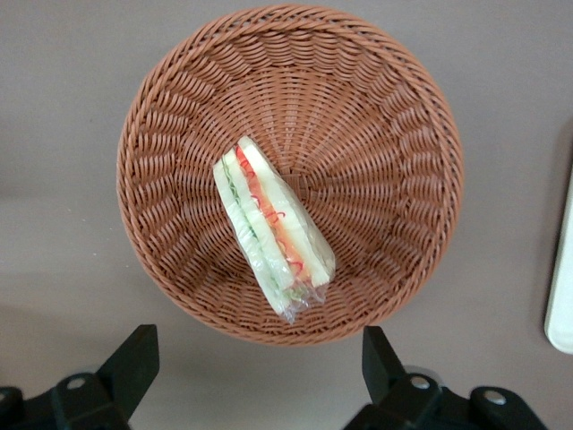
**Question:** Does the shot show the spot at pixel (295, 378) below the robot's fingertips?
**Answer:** Yes.

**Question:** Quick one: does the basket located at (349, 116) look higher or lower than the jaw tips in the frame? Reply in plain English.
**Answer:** In the frame, the basket located at (349, 116) appears higher than the jaw tips.

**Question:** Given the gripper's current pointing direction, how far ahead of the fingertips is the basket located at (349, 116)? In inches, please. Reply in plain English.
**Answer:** Projected onto the approach axis, the distance from the fingertips to the basket located at (349, 116) comes to 6.8 in.

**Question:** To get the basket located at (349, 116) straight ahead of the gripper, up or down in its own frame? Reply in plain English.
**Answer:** To aim directly at the basket located at (349, 116), the end effector must shift, in its own frame, up.

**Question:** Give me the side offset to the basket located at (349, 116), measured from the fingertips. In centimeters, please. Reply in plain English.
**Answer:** Compared with the fingertips, the basket located at (349, 116) sits off to the side by 6.8 cm to the right.

